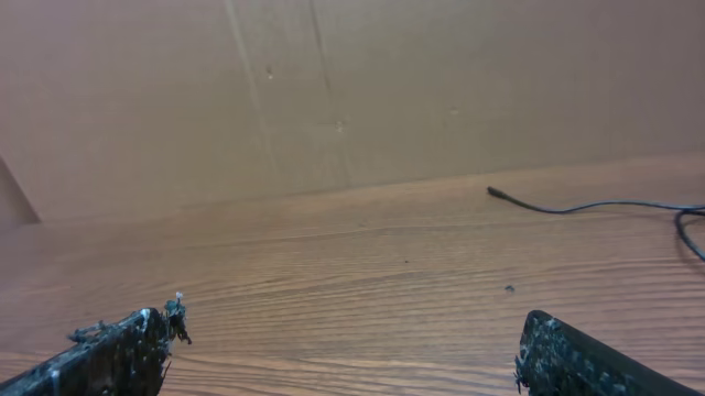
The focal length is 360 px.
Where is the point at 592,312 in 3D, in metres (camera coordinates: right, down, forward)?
(0.208, 0.100, 0.304)

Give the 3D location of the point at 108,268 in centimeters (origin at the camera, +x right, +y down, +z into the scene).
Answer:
(-39.5, 12.0, 58.1)

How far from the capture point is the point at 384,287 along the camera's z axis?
39.3 cm

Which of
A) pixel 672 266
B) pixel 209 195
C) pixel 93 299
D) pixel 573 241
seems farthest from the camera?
pixel 209 195

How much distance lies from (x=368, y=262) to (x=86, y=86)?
672 millimetres

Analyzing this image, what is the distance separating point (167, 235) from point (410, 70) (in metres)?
0.51

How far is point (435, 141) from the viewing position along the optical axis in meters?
0.60

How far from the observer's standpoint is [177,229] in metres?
0.66

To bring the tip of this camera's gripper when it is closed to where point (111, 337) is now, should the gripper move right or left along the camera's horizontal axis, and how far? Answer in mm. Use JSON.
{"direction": "left", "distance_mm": 48}

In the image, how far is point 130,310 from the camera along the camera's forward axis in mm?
458

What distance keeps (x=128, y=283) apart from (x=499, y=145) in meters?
0.61

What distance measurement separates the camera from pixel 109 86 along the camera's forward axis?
2.260 feet

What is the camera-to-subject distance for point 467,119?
0.57m

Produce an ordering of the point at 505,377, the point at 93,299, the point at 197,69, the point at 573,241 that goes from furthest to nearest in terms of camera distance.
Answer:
the point at 197,69, the point at 93,299, the point at 573,241, the point at 505,377

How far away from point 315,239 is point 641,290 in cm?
37.3

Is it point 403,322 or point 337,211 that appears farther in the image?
point 337,211

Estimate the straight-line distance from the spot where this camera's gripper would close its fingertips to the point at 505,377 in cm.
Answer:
23.5

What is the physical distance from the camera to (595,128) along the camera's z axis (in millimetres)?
536

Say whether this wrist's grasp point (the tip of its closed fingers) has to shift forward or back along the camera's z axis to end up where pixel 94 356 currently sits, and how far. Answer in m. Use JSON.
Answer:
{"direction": "back", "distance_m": 0.028}

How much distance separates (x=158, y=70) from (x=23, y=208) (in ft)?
1.94

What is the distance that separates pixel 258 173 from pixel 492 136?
0.43m

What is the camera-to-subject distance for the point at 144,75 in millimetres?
662

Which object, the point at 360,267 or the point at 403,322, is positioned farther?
the point at 360,267

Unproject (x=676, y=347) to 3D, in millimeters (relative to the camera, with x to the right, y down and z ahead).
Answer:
(242, 112, 263)

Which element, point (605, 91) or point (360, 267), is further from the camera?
point (605, 91)

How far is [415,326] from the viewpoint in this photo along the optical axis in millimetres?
335

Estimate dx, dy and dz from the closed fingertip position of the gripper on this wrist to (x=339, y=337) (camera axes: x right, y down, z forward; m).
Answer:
(-0.009, 0.101, 0.248)
